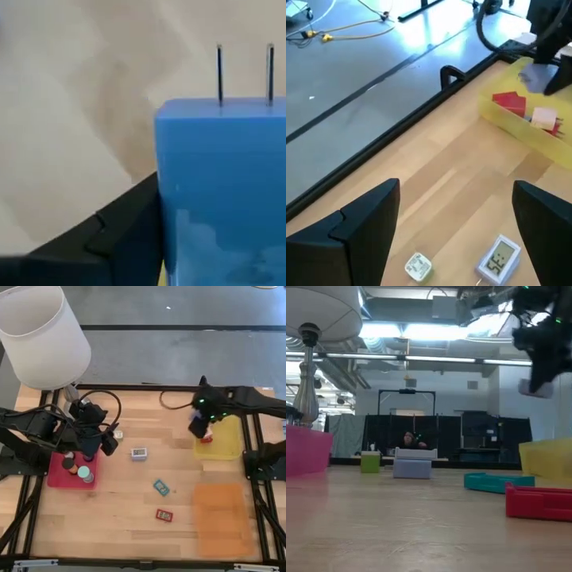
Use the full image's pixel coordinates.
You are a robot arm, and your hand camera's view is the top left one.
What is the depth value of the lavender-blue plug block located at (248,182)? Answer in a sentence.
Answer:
The depth is 7.9 cm.
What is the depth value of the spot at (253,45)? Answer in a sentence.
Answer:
The depth is 25.7 cm.
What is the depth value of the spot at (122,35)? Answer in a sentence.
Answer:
The depth is 27.6 cm.
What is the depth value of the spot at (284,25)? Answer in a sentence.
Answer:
The depth is 25.2 cm.
